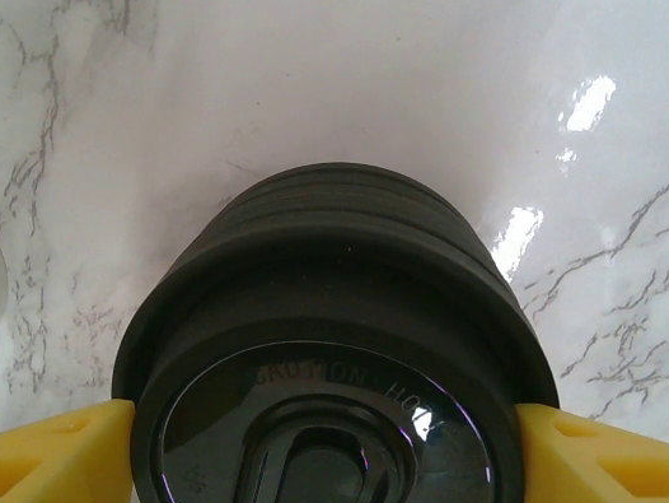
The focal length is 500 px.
Is the separation between point column 253, row 94 and the camera under 5.8 cm? Return JSON.
=> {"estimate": false}
I want to know how far point column 534, row 350 is from the camera. Measure in cm. Return JSON.
=> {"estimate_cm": 9.0}
Is point column 411, row 103 or point column 536, row 395 the nearer one? Return JSON.
=> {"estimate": "point column 536, row 395"}
How far is point column 590, row 427 from me, looking through this camera in cm? Return JSON.
=> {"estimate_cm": 8.1}
distance from camera to point column 87, row 56 in cm? Return JSON.
=> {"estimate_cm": 12.6}
What is the true 3D distance from point column 519, row 40 to point column 590, row 427 in cm? Return JSON.
=> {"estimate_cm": 8.9}
